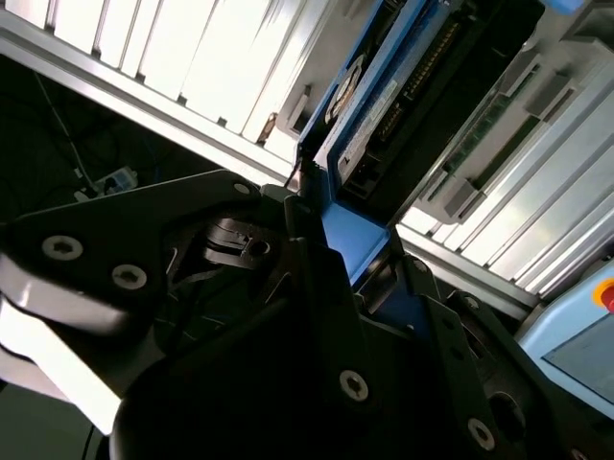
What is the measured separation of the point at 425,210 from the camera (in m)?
0.378

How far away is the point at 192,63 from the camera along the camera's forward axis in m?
0.325

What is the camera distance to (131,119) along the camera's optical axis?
1.147 feet

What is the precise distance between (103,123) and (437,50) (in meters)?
1.296

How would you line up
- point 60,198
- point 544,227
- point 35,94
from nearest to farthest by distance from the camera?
point 544,227, point 35,94, point 60,198

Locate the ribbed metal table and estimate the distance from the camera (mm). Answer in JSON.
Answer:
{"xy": [192, 57], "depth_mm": 323}

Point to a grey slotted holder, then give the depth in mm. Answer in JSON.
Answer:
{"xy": [522, 100], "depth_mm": 321}

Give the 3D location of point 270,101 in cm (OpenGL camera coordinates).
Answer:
(-3.2, 11.4, -33.9)

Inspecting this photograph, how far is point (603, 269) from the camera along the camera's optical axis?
1.235ft

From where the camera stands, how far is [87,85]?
1.097ft

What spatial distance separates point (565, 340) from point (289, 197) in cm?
43.9

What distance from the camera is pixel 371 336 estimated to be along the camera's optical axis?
88 millimetres

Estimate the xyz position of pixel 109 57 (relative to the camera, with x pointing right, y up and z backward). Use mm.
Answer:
(-169, 148, -324)

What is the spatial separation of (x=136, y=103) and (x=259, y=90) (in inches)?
4.47

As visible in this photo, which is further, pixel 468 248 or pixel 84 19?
pixel 468 248

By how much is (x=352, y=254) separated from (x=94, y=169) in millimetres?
1351

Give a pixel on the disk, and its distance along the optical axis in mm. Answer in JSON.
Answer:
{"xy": [369, 120], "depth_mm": 133}

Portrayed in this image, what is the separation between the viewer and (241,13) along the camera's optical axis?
305mm

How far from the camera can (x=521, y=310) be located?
0.447 metres

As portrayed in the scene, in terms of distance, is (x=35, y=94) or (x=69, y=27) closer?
(x=69, y=27)
